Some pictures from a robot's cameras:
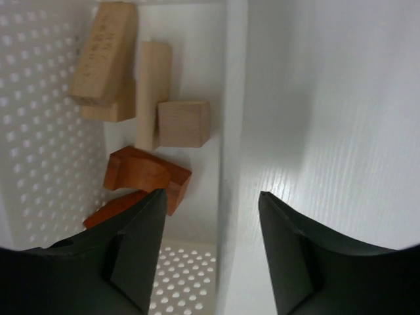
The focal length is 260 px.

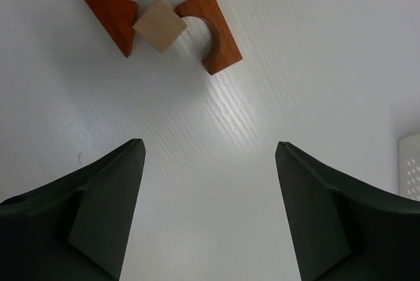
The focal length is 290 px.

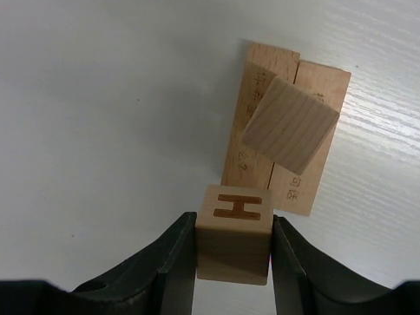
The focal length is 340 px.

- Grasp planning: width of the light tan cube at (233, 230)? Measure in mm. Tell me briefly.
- Maybe 27 millimeters.
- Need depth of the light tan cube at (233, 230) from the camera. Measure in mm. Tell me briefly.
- 124 millimeters or so.
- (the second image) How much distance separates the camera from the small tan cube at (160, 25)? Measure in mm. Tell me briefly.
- Depth: 214 millimeters.
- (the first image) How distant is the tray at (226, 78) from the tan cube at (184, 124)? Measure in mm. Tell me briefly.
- Around 50 millimeters, point to point.
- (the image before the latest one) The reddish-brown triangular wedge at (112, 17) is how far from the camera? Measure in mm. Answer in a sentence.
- It's roughly 207 millimeters from the lens.
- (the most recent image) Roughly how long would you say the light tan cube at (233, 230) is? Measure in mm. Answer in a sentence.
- It measures roughly 39 millimeters.
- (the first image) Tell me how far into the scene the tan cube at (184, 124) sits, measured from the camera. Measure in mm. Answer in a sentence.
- It's 169 millimeters away.
